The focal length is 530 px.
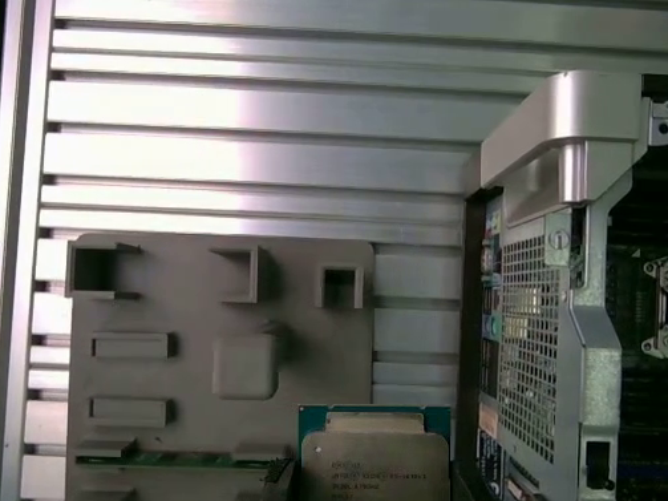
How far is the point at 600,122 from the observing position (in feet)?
0.735

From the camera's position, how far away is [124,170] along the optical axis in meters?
0.397

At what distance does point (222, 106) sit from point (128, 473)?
27.6 cm

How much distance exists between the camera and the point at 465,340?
1.206ft

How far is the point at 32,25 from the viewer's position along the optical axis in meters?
0.408

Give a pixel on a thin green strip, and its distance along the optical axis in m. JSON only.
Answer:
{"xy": [170, 456], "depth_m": 0.365}

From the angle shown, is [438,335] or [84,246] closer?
[84,246]

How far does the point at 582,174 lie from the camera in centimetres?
22.8

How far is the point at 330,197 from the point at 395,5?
0.506ft

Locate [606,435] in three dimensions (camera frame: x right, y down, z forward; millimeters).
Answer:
(114, 77, 214)

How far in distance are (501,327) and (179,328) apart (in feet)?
0.730

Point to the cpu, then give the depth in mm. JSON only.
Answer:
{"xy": [373, 497], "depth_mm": 147}

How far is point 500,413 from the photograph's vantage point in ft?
1.047

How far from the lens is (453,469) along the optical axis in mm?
146

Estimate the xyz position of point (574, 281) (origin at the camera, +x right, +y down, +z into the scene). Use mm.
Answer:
(109, 14, 235)

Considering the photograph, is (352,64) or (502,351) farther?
(352,64)

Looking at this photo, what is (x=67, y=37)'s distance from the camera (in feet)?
1.332

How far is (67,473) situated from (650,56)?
0.535 m

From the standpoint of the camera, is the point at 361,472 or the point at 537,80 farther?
the point at 537,80
